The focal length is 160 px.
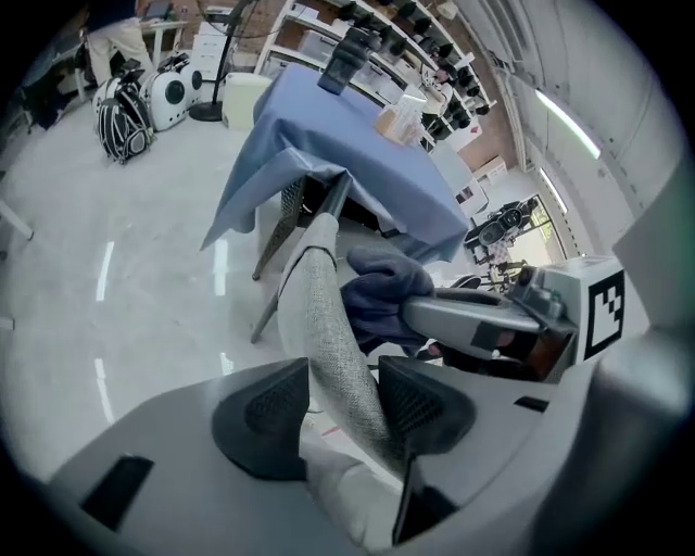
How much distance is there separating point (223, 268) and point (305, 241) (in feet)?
2.27

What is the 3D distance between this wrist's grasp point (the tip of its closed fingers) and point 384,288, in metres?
0.06

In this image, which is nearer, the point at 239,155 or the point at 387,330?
the point at 387,330

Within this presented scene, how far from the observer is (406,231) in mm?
418

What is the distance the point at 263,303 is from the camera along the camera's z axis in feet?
2.20

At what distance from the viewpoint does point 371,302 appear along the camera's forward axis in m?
0.14

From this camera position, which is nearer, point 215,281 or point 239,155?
point 239,155

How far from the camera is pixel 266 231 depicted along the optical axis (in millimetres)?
780

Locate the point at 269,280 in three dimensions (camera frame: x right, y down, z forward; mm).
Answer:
(-341, 7, 716)

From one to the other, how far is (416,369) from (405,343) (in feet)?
0.22

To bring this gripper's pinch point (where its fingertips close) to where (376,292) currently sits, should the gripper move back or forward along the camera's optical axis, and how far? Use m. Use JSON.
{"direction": "forward", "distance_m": 0.023}

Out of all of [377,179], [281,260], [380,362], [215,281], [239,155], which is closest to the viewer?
[380,362]

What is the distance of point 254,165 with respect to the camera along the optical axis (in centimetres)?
17.3

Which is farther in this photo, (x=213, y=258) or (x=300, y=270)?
(x=213, y=258)

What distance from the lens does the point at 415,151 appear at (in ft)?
1.38

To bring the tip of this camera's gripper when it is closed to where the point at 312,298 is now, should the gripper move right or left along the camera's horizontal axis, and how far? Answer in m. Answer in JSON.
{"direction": "left", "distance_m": 0.032}

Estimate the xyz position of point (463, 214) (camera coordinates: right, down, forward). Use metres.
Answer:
(0.392, -0.214, 0.452)

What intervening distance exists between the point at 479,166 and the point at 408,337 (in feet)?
18.02

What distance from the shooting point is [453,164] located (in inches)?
53.20

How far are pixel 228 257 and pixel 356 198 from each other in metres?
0.67

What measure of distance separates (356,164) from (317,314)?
21.4 centimetres

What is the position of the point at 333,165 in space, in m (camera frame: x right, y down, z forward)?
(-0.013, -0.146, 0.186)

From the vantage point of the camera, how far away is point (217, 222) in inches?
10.27

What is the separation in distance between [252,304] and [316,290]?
655 mm

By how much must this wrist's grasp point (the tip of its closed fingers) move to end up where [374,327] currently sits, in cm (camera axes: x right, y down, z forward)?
(1.8, -1.1, 2.9)

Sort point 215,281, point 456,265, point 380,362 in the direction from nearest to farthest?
point 380,362, point 215,281, point 456,265

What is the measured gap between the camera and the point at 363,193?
0.831 feet
